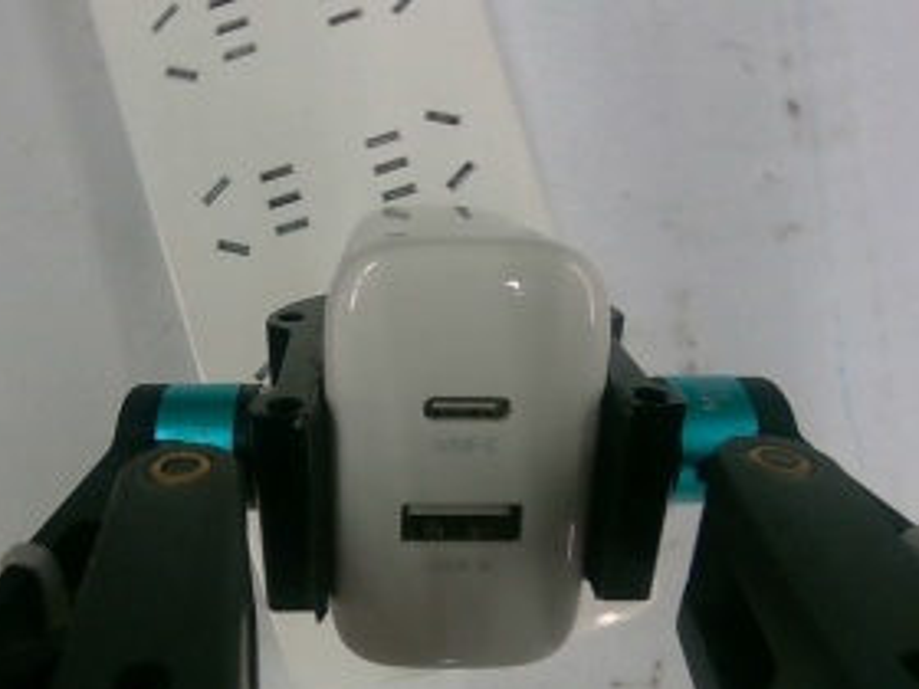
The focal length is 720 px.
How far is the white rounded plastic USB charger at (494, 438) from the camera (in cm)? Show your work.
Physical size ≈ 3.3 cm
Opposite edges: (336, 438), (595, 438)
Size in pixels = 595 - 336 = 259 px
Depth = focal length · physical size / size in pixels = 720 · 3.3 / 259 = 9.2 cm
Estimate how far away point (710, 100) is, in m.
0.184
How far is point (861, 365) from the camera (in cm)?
18.2
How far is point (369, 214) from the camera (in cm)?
15.8
